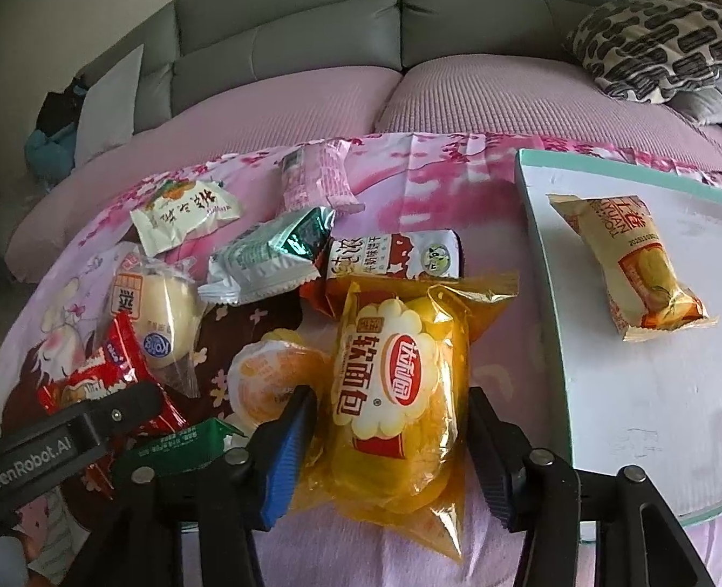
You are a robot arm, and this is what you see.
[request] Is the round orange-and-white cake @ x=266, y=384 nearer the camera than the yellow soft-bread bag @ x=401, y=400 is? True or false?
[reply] False.
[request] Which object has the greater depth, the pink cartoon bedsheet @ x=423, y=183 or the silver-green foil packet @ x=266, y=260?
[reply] pink cartoon bedsheet
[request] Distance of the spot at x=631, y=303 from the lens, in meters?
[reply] 0.111
